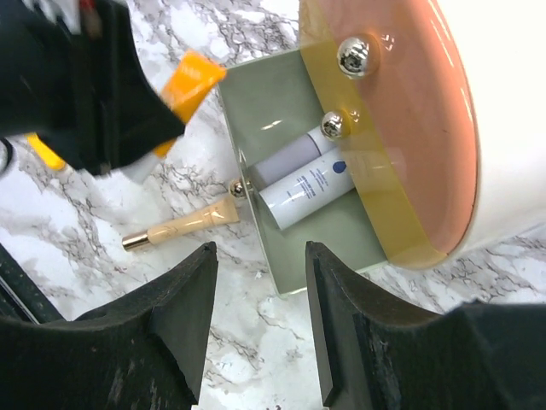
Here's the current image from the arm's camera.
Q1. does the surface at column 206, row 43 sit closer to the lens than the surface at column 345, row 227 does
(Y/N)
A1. N

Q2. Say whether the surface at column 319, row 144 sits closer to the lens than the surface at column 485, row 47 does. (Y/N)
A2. N

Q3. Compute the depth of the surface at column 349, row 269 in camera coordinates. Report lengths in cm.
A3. 10.9 centimeters

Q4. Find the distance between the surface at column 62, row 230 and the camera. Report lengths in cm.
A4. 38.2 centimeters

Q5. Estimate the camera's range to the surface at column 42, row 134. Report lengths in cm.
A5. 18.3 centimeters

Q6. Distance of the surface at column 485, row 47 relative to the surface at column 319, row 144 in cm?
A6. 20.9 centimeters

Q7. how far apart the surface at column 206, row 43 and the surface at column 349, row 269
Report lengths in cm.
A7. 41.6 centimeters

